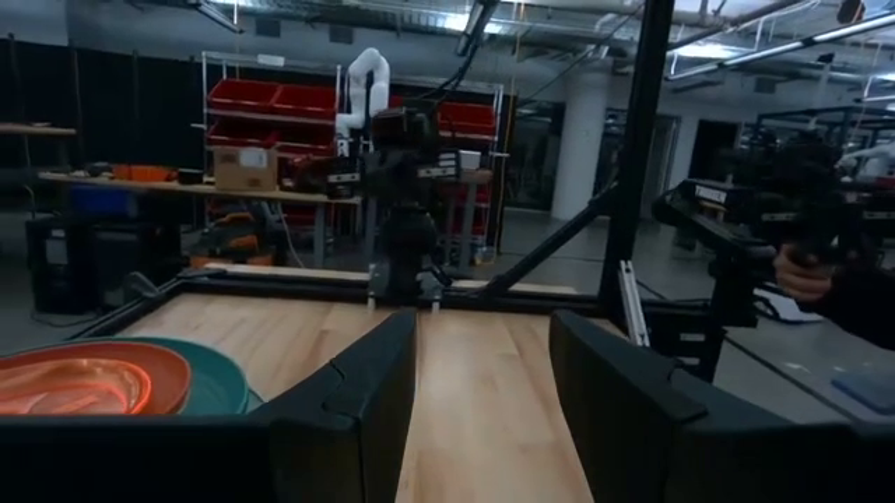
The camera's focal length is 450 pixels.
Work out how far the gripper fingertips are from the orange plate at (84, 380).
43.4 centimeters

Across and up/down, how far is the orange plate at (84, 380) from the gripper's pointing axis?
32.5 centimeters to the left, then 17.6 centimeters down

